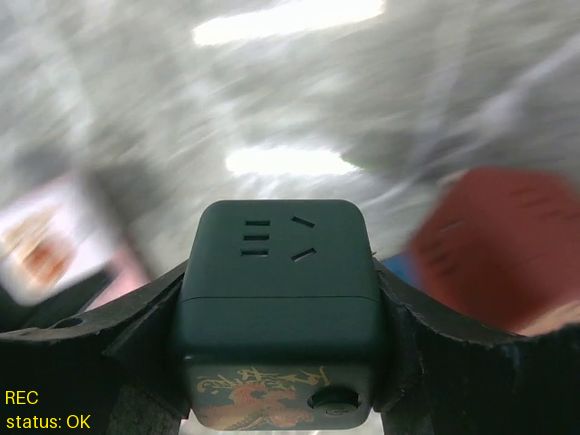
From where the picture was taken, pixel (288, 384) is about 3.6 inches away.
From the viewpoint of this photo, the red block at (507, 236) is 4.6 inches away.
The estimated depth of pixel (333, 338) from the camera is 3.4 inches.
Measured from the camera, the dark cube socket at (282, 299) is 3.7 inches away.
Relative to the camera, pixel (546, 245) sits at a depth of 4.3 inches.
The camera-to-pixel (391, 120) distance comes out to 6.9 inches.
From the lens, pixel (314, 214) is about 4.7 inches away.
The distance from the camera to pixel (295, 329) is 3.5 inches.
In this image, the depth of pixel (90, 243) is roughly 8.8 inches.
